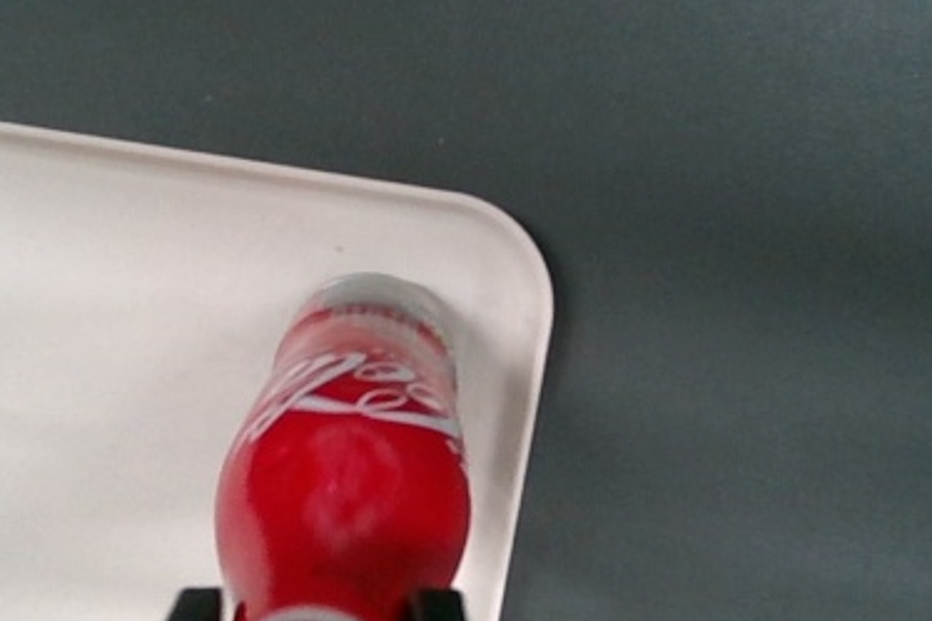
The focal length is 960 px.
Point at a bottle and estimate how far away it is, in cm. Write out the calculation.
Pixel: (345, 492)
Opposite edges: (219, 562), (450, 580)
Apparent span = √((450 − 219)² + (580 − 562)²) = 232 px
Real span ≈ 4.0 cm
Distance = focal length × real span ÷ apparent span = 960 × 4.0 ÷ 232 = 16.6 cm
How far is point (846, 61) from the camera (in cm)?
29.6
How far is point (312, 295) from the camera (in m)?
0.29
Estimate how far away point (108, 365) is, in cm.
31.4
